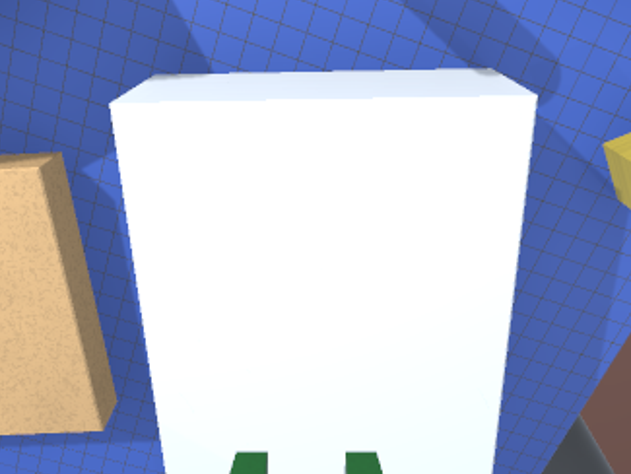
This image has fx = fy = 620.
### the camera and point <224, 346> less than 9.8 cm apart? Return a boolean.
false

### What is the depth value of the box near <327, 269>?
approx. 20.8 cm

### How far is the box near <327, 269> located from point <14, 269>?
approx. 13.1 cm

### Depth order question: does point <127, 356> come after point <14, 269> going away from the camera? Return a boolean.
true

